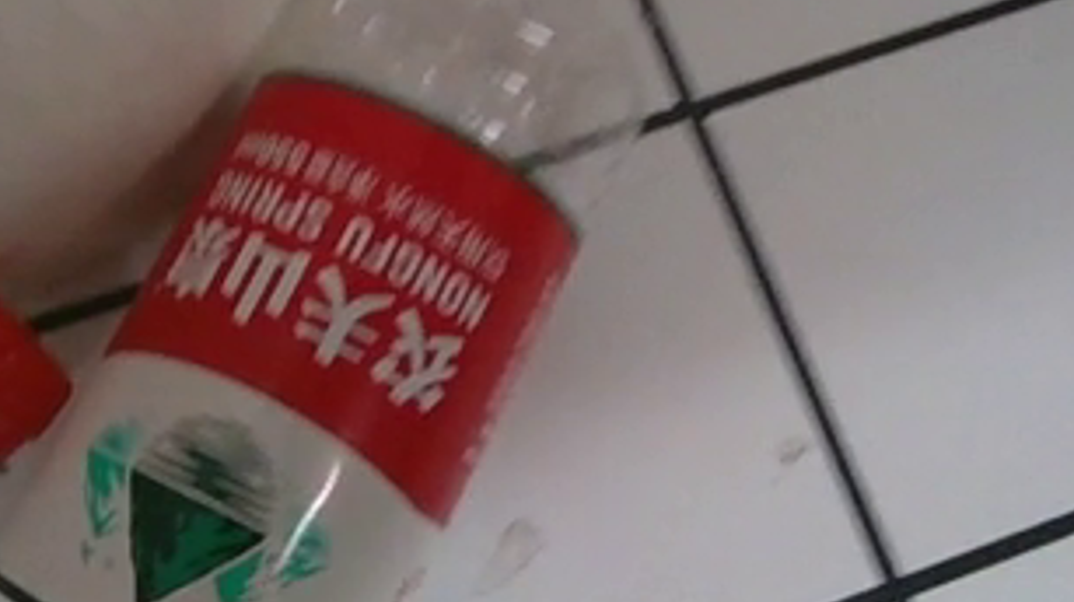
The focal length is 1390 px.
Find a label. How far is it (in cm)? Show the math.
Position in the image: (243, 502)
Edge pixels: (128, 316), (461, 488)
Apparent size = sqrt((461 - 128)**2 + (488 - 316)**2) = 375 px
Physical size ~ 5.7 cm
Distance = focal length * physical size / apparent size = 1390 * 5.7 / 375 = 21.1 cm
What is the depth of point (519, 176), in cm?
21.7
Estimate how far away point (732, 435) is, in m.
0.261
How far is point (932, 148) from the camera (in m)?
0.280
